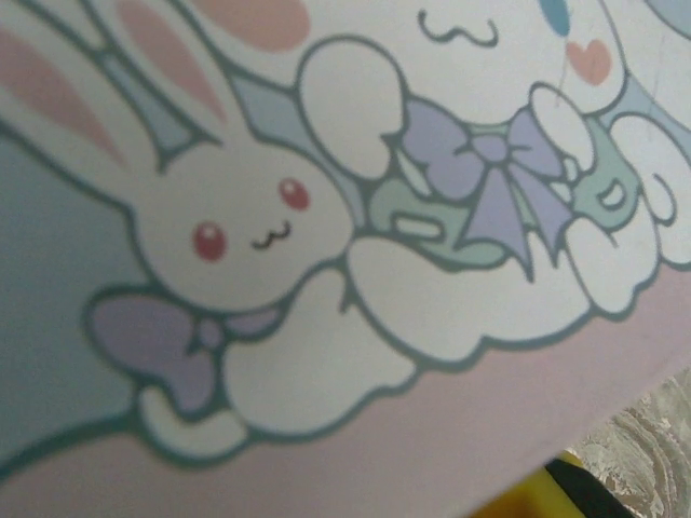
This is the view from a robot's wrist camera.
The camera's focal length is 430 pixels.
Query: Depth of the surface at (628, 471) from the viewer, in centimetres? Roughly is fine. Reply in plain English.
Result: Looks like 16 centimetres.
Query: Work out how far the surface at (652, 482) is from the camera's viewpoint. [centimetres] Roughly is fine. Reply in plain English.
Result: Close to 16 centimetres.
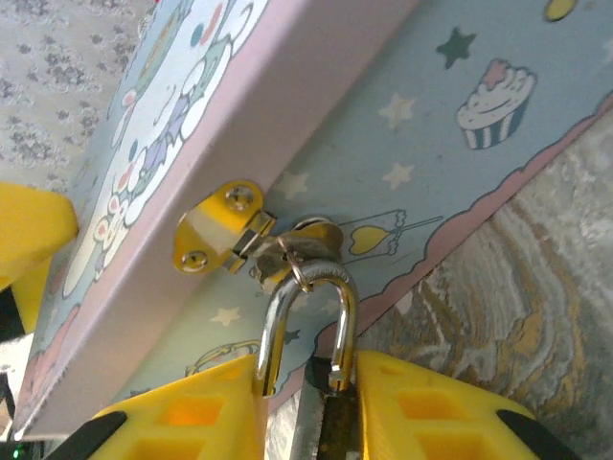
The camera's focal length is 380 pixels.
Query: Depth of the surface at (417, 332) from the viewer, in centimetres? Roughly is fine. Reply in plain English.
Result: Looks like 10 centimetres.
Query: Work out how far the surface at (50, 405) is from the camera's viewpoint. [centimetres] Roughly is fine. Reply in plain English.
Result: Close to 9 centimetres.
